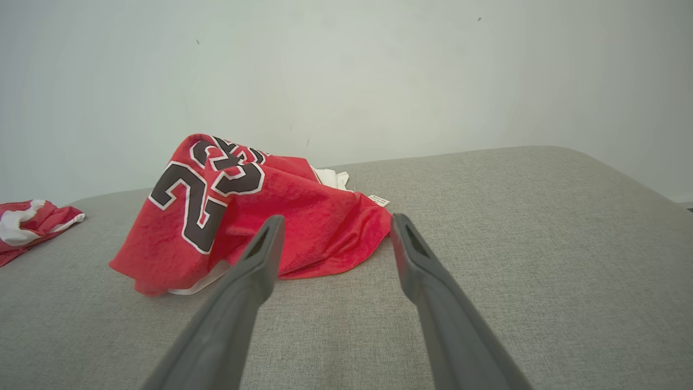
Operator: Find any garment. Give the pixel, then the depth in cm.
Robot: x=254, y=216, 23.6 cm
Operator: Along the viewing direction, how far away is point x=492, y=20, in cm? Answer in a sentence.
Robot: From where the picture was taken, point x=492, y=20 is about 48.8 cm away.
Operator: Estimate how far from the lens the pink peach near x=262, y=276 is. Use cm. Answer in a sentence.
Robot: I don't see a pink peach.
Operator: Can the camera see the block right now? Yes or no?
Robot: No.
